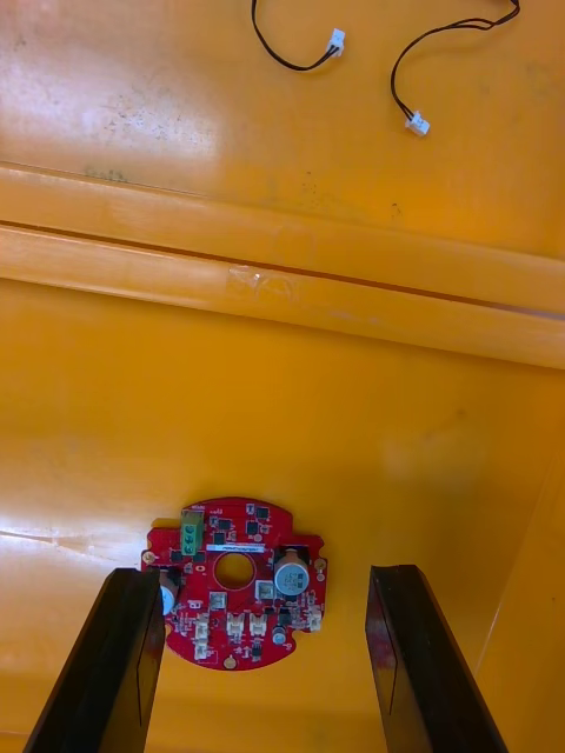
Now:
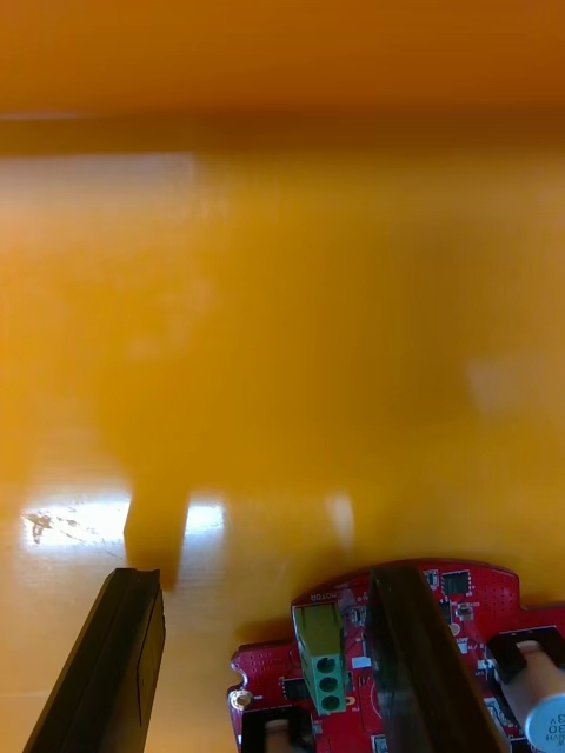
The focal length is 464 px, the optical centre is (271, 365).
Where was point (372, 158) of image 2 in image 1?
[239, 320]
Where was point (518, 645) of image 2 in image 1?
[286, 549]
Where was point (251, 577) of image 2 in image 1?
[165, 491]
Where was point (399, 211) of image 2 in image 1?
[248, 341]
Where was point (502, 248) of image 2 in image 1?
[288, 362]
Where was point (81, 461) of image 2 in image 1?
[100, 418]
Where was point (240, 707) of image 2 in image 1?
[147, 561]
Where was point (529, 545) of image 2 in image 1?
[300, 501]
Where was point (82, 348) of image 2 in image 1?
[114, 370]
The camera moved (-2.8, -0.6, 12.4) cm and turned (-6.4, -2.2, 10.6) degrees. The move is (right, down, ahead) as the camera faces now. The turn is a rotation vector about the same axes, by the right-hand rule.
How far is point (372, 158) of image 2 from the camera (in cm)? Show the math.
Same point in image 1: (239, 320)
Lens distortion: small
Corrected for the turn = (239, 320) rotated by (6.4, 2.2, -10.6) degrees = (244, 272)
Shift in x = 244 − 372 = -128 px
Pixels from centre = 244 − 271 = -27 px
Depth = (focal length × move right − pixels from centre × move ahead) ÷ shift = (464 × (-2.8) − (-27) × 12.4) ÷ (-128) = (-1299.2 − (-334.8)) ÷ (-128) = -964.4 ÷ (-128) = 7.5 cm
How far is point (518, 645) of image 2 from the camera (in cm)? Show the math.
Same point in image 1: (286, 549)
Lens distortion: small
Corrected for the turn = (286, 549) rotated by (6.4, 2.2, -10.6) degrees = (331, 485)
Shift in x = 331 − 518 = -187 px
Pixels from centre = 331 − 271 = 60 px
Depth = (focal length × move right − pixels from centre × move ahead) ÷ shift = (464 × (-2.8) − 60 × 12.4) ÷ (-187) = (-1299.2 − 744) ÷ (-187) = -2043.2 ÷ (-187) = 10.9 cm
